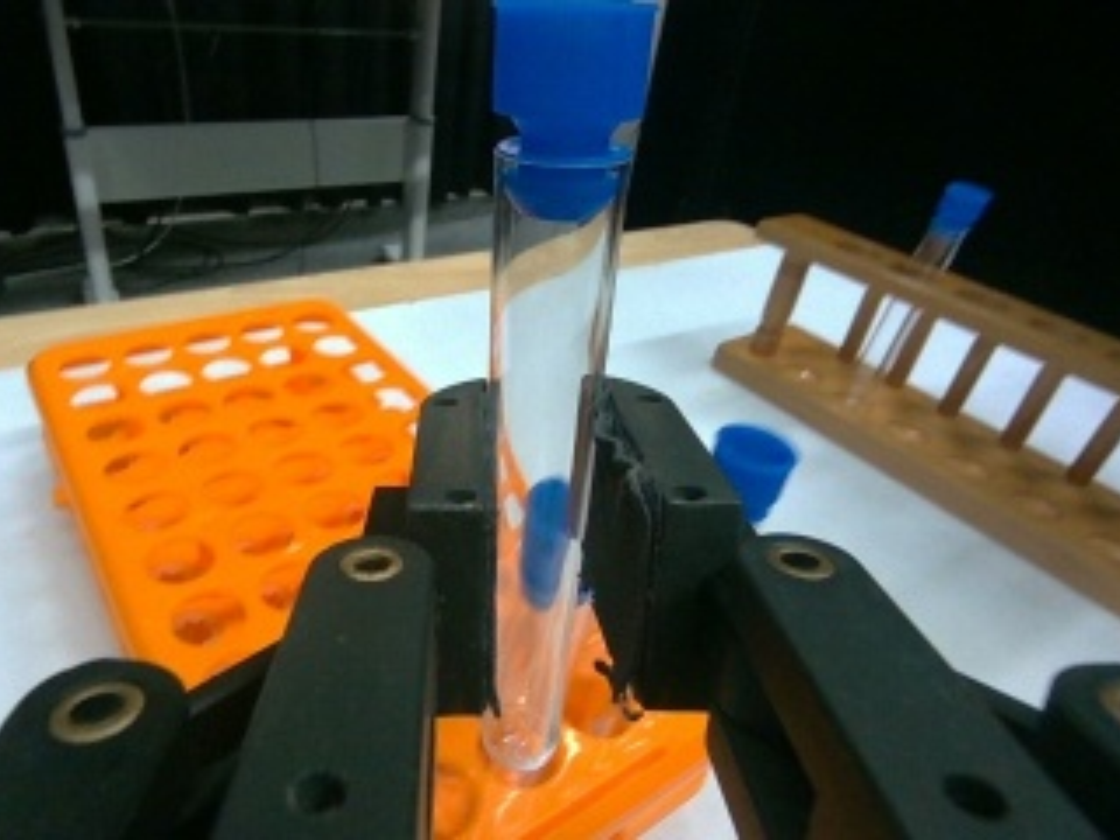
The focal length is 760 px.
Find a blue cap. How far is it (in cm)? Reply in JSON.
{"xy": [967, 197], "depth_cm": 31.0}
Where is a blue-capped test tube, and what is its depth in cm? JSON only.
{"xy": [575, 43], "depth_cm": 6.1}
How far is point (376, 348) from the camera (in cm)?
30.8
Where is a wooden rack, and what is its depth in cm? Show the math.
Position in the image: (1111, 540)
Opposite edges: (947, 506), (1058, 320)
Size in pixels = √((1058 − 947)² + (506 − 320)²) = 217 px
Actual size ≈ 8.8 cm
Depth = focal length × actual size ÷ size in pixels = 760 × 8.8 ÷ 217 = 30.8 cm
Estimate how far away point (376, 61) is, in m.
2.07
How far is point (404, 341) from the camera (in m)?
0.42
